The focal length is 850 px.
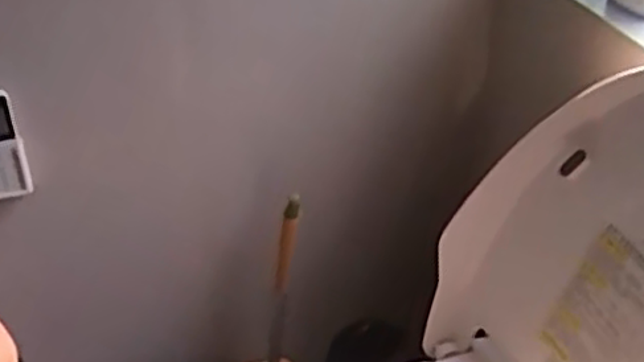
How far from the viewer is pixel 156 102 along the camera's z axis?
43.77 inches

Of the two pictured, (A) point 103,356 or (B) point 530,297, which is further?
(A) point 103,356

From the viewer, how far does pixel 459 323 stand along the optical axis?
1100mm

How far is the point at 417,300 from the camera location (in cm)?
142.3

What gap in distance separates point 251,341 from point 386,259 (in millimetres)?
265

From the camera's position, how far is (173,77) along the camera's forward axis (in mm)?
1114

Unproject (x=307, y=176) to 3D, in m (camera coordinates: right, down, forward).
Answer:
(-0.026, -0.008, 1.538)

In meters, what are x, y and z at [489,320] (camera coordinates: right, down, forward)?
(0.213, 0.177, 1.068)

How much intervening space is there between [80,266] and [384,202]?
1.673ft

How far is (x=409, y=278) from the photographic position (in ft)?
4.711

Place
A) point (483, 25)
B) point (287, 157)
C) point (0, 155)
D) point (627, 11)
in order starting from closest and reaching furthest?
point (627, 11) < point (0, 155) < point (483, 25) < point (287, 157)

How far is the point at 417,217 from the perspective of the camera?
1.421 m

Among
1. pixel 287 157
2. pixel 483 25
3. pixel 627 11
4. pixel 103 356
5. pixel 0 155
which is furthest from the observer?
pixel 287 157

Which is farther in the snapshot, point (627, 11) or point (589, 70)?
point (589, 70)

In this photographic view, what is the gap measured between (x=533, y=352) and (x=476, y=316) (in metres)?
0.105

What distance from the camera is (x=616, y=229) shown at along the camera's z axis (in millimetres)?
903

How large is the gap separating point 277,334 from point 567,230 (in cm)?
58.9

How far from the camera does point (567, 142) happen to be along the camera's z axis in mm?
940

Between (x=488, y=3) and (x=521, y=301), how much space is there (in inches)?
16.97

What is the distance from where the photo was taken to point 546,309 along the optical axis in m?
0.994

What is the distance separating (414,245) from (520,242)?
414 millimetres

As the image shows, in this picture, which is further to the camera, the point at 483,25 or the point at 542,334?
the point at 483,25

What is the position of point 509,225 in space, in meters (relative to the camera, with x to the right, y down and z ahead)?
(0.232, 0.055, 1.037)
